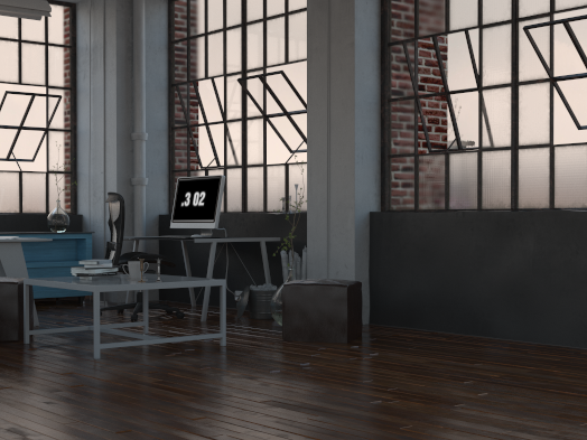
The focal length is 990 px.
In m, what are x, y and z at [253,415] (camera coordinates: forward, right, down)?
(4.27, -0.17, 0.85)

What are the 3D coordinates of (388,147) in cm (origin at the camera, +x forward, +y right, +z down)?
(807, 76, -59)

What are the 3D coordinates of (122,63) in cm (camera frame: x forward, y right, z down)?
(1002, -173, -159)

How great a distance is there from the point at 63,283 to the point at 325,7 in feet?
11.0

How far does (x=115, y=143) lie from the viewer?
32.7ft

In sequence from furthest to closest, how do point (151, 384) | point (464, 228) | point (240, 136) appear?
point (240, 136)
point (464, 228)
point (151, 384)

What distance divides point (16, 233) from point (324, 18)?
11.8ft

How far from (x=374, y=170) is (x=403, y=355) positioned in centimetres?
225

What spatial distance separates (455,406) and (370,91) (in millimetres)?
4008

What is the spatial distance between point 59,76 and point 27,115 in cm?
64

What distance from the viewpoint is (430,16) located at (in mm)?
7757

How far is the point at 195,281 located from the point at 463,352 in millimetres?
1770

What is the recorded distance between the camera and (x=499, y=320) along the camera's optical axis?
23.2ft

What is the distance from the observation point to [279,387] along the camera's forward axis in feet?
16.3

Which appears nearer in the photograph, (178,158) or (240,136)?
(240,136)

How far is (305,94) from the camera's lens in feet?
133

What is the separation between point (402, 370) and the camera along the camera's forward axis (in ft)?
18.4

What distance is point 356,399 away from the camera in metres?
4.67

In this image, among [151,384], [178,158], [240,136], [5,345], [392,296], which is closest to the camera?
[151,384]

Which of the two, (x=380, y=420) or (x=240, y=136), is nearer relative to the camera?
(x=380, y=420)

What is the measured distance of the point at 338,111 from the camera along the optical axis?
26.4 ft

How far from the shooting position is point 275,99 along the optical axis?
8.92m

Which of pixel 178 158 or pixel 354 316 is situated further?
pixel 178 158
